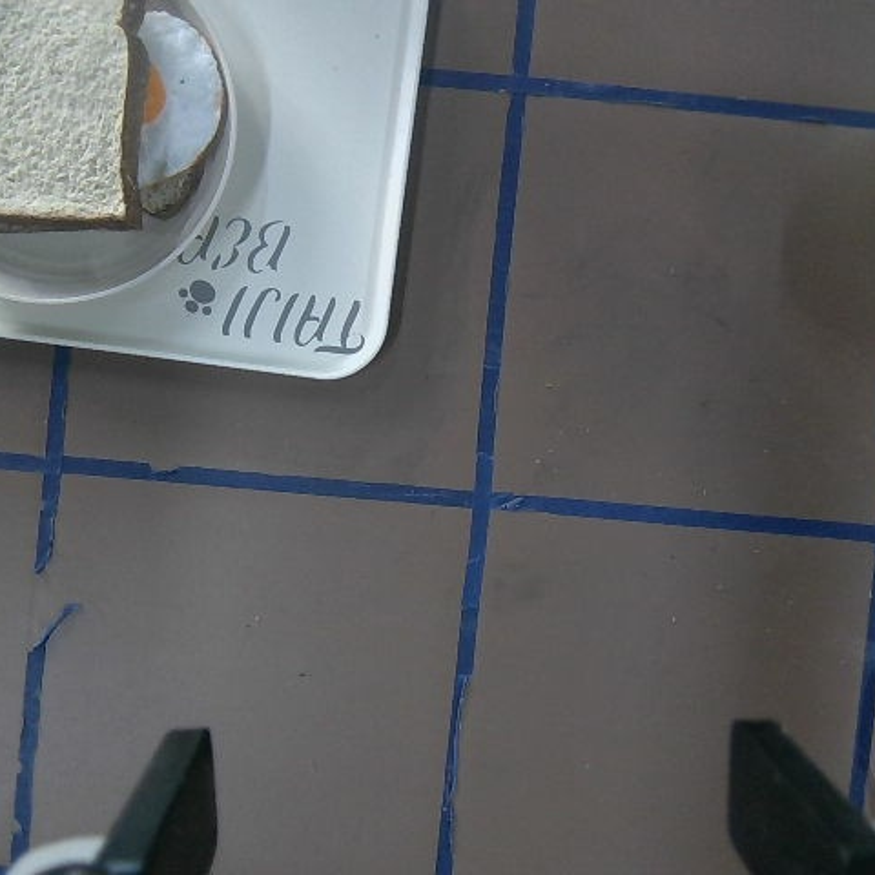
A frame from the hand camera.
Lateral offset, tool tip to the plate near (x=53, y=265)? 8.3 in left or so.
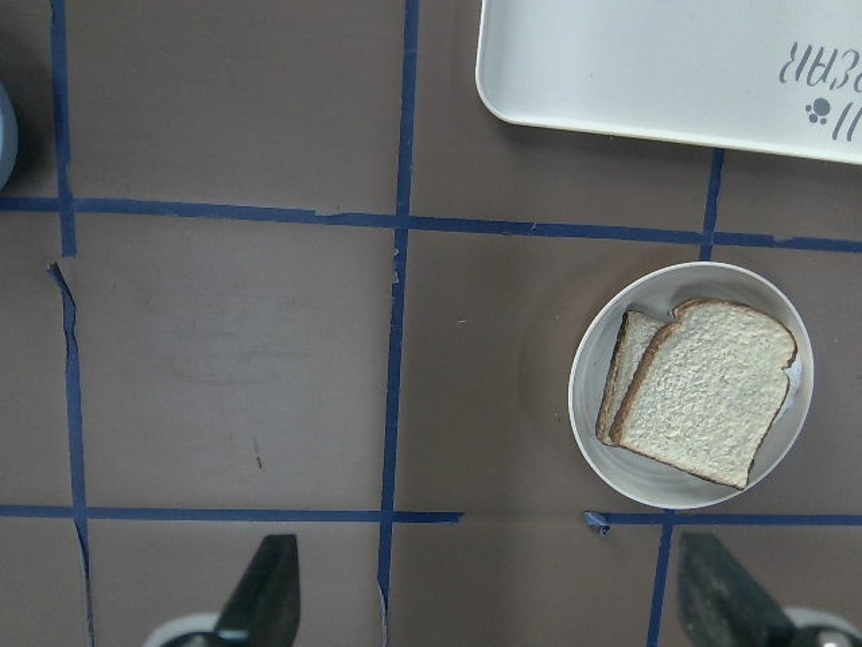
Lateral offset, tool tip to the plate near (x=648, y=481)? 6.3 in right or so.
